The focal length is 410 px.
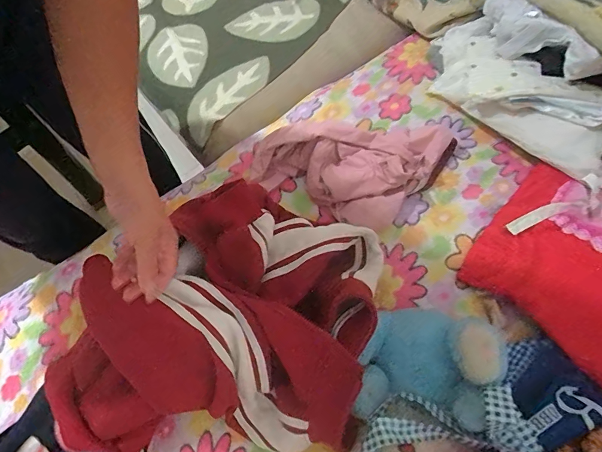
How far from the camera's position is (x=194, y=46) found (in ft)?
2.673

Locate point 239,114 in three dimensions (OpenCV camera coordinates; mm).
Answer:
(-122, -220, 801)

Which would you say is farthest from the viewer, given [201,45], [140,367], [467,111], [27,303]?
[201,45]

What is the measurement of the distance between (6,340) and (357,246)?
0.535 meters

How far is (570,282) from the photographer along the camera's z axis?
59.1cm

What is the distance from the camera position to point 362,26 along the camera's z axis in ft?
2.951

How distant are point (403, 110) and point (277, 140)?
25.1 centimetres

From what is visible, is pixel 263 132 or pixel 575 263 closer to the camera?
pixel 575 263

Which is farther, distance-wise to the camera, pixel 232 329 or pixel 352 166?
pixel 352 166

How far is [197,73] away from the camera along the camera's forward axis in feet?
2.611

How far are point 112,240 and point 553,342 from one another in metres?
0.649

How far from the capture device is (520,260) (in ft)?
2.042

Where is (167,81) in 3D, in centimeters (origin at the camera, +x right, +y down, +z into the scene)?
(-27.3, -29.4, 81.4)

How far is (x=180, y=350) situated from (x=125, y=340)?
0.220ft

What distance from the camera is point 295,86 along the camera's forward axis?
0.920 metres

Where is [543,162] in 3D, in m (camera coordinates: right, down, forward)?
(0.377, -0.100, 0.672)

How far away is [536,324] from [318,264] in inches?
11.77

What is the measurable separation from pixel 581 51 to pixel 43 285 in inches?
35.17

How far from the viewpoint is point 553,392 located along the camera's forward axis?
21.60 inches

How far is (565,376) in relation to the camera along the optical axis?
0.553 m

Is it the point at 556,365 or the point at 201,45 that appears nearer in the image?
the point at 556,365

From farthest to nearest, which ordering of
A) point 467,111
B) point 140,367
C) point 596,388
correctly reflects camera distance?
point 467,111, point 596,388, point 140,367

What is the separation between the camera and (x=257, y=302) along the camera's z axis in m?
0.511
